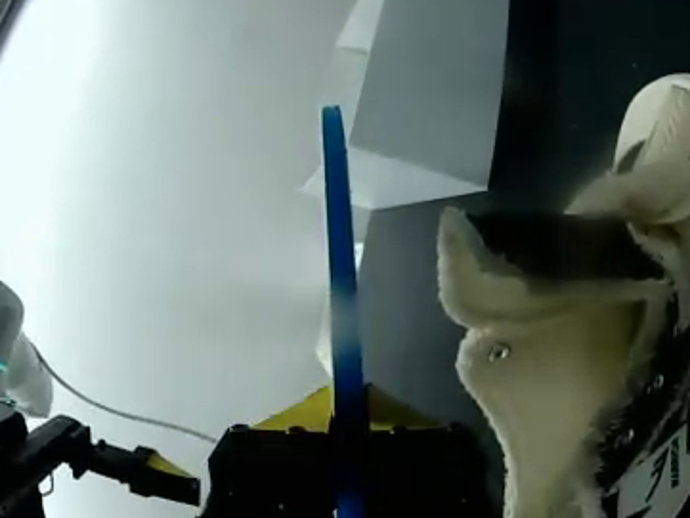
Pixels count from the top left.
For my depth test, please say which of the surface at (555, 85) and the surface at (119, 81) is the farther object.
the surface at (119, 81)
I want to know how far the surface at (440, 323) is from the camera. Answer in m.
0.40 metres
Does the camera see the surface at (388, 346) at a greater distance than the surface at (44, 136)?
no
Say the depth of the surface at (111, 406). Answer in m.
1.44 metres
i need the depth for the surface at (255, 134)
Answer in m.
1.51 metres
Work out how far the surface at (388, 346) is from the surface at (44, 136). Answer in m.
1.68 metres
